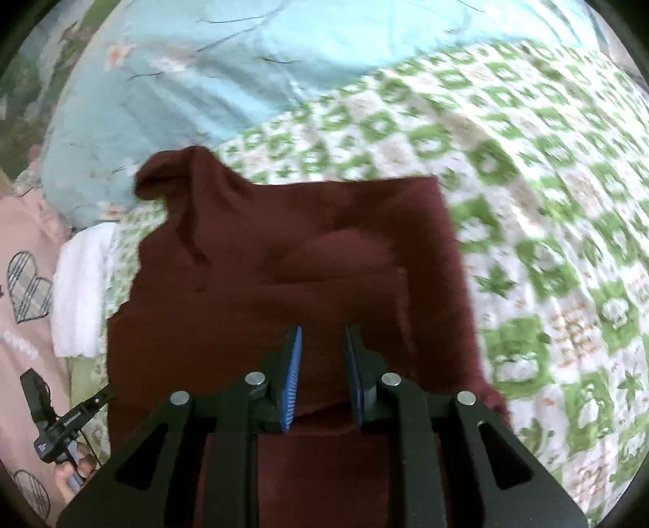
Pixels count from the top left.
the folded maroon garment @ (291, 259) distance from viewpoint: 7.5 inches
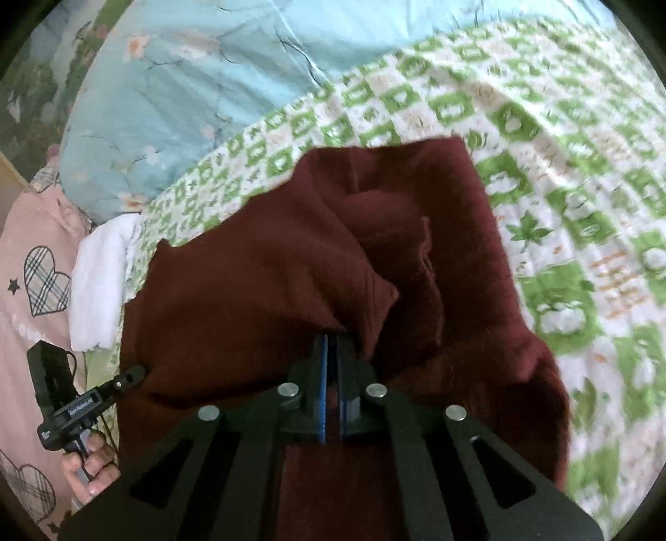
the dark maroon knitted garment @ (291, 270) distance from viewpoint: 5.7 inches
